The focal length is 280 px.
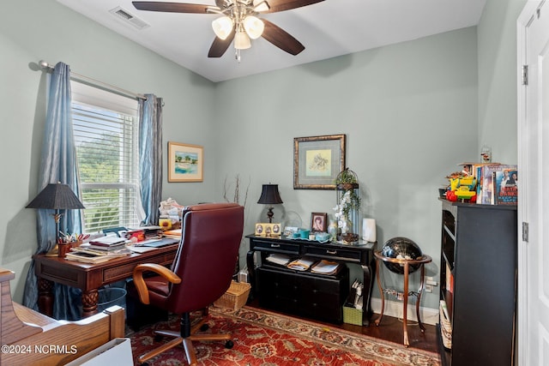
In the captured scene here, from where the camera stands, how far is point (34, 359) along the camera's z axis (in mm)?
729

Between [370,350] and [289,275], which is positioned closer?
[370,350]

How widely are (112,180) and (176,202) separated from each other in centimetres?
73

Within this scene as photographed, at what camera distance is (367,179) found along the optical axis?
3.06m

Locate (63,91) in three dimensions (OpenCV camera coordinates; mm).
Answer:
(-1692, -738, 2232)

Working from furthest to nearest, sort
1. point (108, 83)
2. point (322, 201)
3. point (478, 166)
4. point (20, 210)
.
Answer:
point (322, 201), point (108, 83), point (20, 210), point (478, 166)

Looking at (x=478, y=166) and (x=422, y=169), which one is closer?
(x=478, y=166)

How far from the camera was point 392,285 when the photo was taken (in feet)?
9.64

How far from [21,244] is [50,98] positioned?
3.76 ft

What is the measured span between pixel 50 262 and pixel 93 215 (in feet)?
2.08

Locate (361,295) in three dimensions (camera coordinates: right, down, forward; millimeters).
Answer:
(880, 1136, 2809)

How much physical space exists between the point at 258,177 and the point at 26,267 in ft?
7.98

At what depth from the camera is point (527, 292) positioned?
128cm

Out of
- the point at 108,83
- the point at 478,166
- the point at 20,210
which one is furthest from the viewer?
the point at 108,83

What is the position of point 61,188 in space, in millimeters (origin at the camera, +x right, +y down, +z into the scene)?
(-1574, 38, 2051)

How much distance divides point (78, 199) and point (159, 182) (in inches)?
36.4

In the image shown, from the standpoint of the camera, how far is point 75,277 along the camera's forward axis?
6.30 ft

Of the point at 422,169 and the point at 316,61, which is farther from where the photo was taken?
the point at 316,61

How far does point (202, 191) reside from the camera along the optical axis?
12.5 ft

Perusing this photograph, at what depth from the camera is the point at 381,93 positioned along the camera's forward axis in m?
3.00

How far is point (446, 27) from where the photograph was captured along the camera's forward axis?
263cm

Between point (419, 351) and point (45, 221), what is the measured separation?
316 centimetres

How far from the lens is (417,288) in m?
2.81
